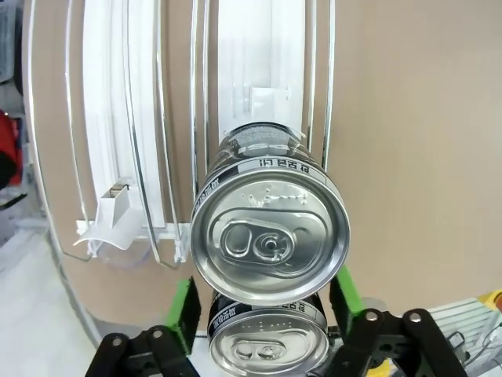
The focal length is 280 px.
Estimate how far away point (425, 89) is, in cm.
20.8
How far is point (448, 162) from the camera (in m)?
0.235
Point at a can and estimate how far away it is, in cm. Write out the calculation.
Pixel: (269, 232)
Edge pixels: (198, 270), (324, 172)
Span in pixels = √((324 − 198)² + (270 − 172)²) = 160 px
Real span ≈ 5.4 cm
Depth = focal length × real span ÷ span in pixels = 280 × 5.4 ÷ 160 = 9.4 cm
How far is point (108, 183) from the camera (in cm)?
23.0
